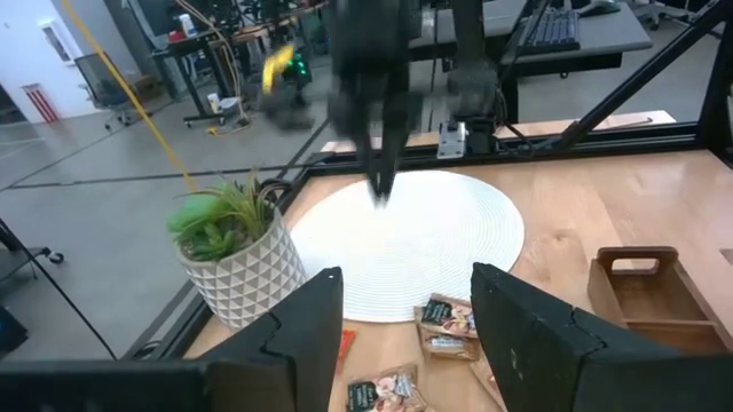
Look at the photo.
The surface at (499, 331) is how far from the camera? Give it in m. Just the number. 0.085
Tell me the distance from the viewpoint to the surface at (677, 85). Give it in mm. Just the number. 2527
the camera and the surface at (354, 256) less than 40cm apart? nope
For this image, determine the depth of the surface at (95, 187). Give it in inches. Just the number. 130.3
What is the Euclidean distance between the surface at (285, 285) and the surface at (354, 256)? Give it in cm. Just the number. 12.9
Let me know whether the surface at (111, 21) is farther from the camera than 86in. yep
